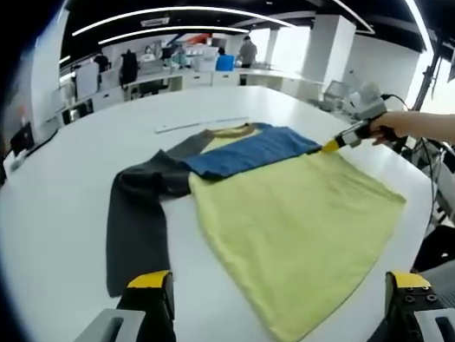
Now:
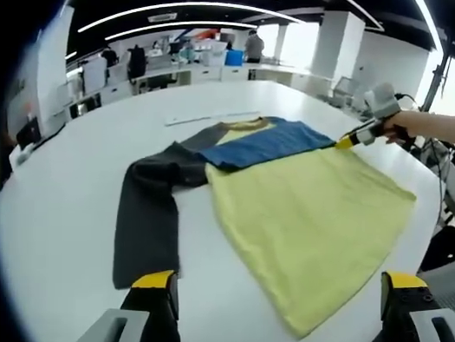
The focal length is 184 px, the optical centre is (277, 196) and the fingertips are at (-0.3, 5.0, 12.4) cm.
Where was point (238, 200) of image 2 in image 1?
[222, 210]
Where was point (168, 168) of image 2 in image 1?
[152, 178]
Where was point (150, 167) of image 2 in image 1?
[135, 177]
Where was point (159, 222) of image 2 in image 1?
[148, 229]
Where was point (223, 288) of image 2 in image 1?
[209, 298]
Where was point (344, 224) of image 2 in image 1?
[330, 230]
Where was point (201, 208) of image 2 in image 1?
[186, 217]
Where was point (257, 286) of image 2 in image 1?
[242, 296]
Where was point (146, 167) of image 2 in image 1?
[131, 176]
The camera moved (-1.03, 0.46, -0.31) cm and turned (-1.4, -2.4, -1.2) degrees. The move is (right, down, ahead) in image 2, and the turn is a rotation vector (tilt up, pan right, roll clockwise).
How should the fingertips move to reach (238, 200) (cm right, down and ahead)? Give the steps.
In image 1: (222, 210)
Lens distortion: small
Corrected for the turn = (222, 210) rotated by (1.4, 2.4, 1.2) degrees = (230, 204)
Parallax in x = 230 - 238 = -8 px, too small to triangulate
Depth: about 24.5 cm
Right of the camera = (x - centre x) * depth / focal length = (238 - 277) * 24.5 / 184 = -5.2 cm
Down from the camera = (y - centre y) * depth / focal length = (200 - 196) * 24.5 / 184 = 0.5 cm
From the fingertips = (right, down, depth) - fingertips = (-5.2, 0.5, 24.5) - (-0.3, 5.0, 12.4) = (-4.9, -4.5, 12.1) cm
Between the fingers? no
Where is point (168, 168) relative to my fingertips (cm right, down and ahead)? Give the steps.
In image 1: (152, 178)
Lens distortion: too large to triangulate
Depth: about 22.4 cm
Right of the camera: about -15.3 cm
Down from the camera: about -3.8 cm
From the fingertips = (right, down, depth) - fingertips = (-15.3, -3.8, 22.4) - (-0.3, 5.0, 12.4) = (-15.0, -8.8, 10.0) cm
Between the fingers? no
